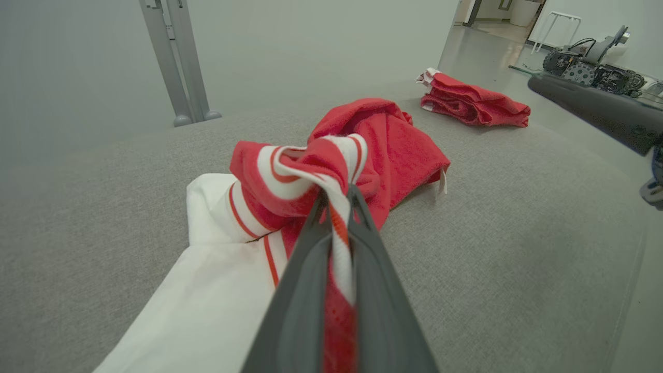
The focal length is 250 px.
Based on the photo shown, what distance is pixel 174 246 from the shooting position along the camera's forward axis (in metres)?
0.19

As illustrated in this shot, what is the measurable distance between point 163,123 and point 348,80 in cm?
55.3

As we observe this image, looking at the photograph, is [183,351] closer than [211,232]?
Yes

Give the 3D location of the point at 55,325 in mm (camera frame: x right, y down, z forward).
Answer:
(-171, 92, 144)

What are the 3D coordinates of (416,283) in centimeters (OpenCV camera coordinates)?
(6.6, 8.2, 19.4)

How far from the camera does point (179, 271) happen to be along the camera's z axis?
0.549 ft

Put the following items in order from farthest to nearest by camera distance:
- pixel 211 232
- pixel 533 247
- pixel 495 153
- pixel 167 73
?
pixel 167 73 > pixel 495 153 > pixel 533 247 > pixel 211 232

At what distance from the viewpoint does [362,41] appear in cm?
77.5

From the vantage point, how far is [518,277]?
21.3 cm

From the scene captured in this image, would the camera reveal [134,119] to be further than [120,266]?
Yes

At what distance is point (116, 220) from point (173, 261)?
72 mm

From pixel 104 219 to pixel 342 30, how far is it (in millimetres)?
717

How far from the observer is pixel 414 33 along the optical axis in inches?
34.62

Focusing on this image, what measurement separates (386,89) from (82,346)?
541 mm

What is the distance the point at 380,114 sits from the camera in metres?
0.28

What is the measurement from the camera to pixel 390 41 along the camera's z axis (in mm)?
841

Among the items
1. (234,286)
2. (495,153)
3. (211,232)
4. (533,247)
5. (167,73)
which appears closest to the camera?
(234,286)

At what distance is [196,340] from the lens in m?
0.14

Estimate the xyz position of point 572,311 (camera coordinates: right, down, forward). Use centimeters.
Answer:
(20.3, 11.3, 20.0)

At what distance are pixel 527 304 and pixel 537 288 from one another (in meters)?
0.02

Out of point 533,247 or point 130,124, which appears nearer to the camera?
point 533,247

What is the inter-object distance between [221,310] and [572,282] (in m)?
0.30

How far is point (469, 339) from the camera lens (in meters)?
0.17
